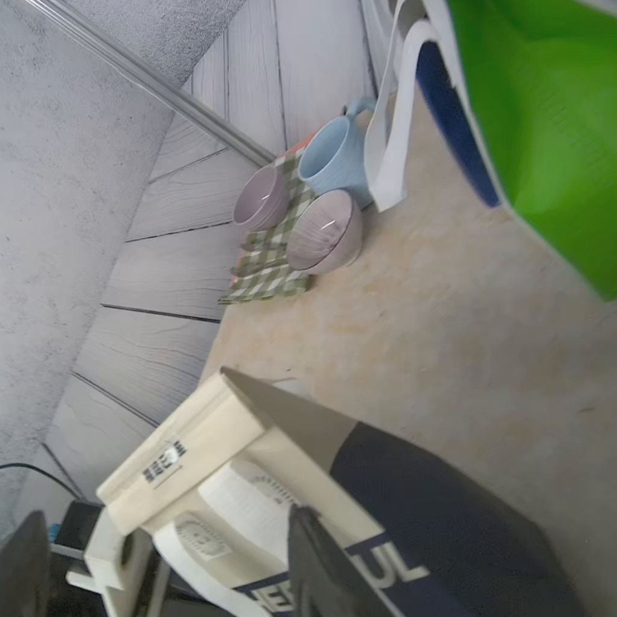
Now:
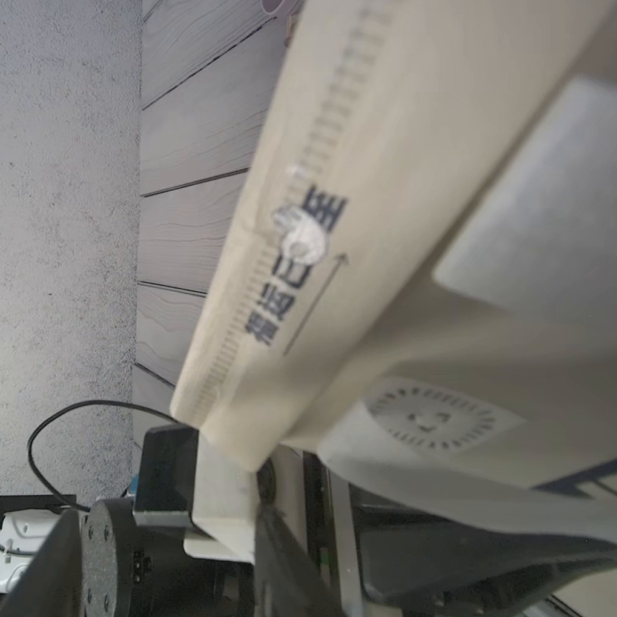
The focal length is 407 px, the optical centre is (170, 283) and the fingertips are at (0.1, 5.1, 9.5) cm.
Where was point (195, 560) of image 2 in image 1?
[71, 588]
